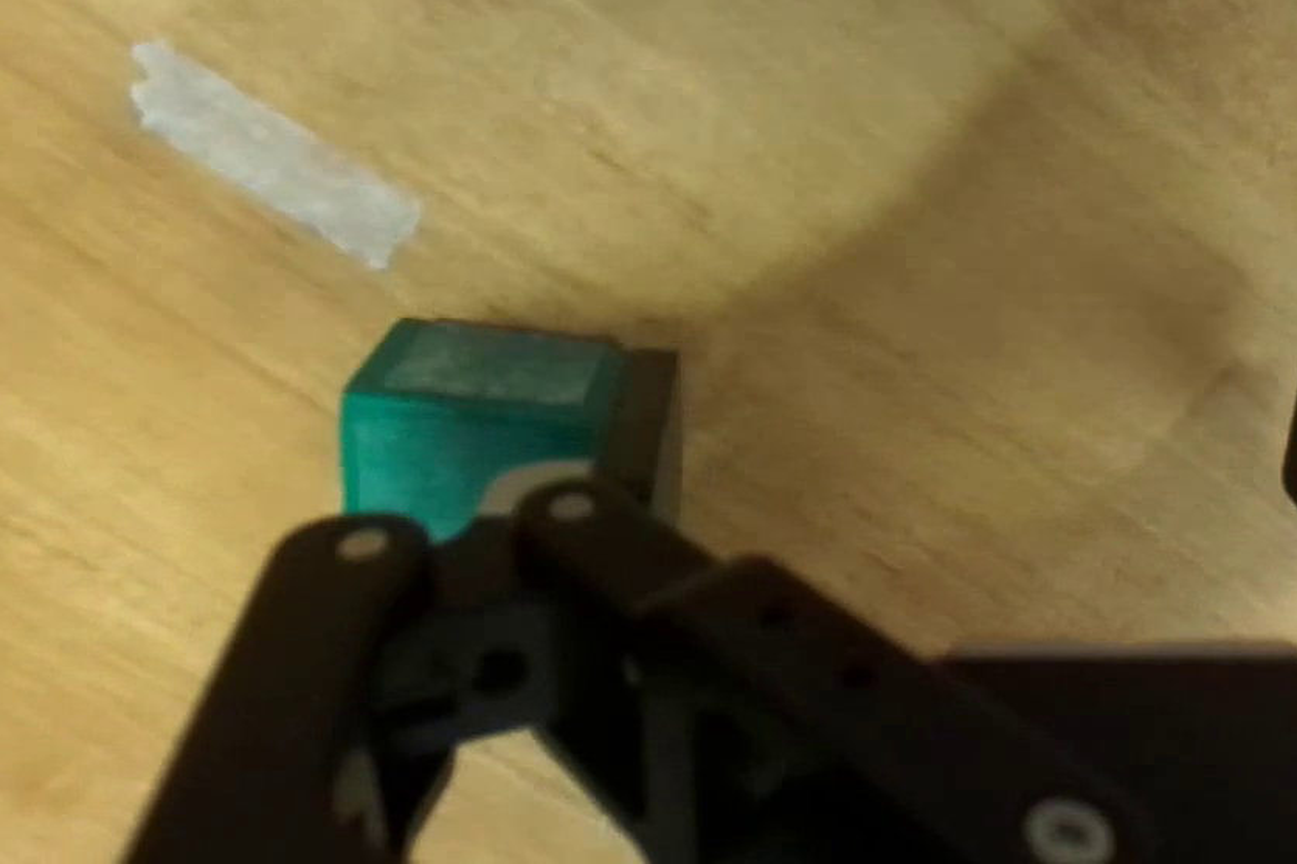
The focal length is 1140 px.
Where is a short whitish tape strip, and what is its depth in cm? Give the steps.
Location: (273, 155)
Edges: (242, 191), (288, 117)
Size in the image = √((288 − 242)² + (191 − 117)²) = 87 px
True size ≈ 1.3 cm
Distance = focal length × true size / size in the image = 1140 × 1.3 / 87 = 17.0 cm
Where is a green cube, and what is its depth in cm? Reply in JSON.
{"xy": [450, 436], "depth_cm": 14.3}
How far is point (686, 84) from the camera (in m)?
0.153
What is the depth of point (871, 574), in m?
0.182
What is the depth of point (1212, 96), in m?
0.153
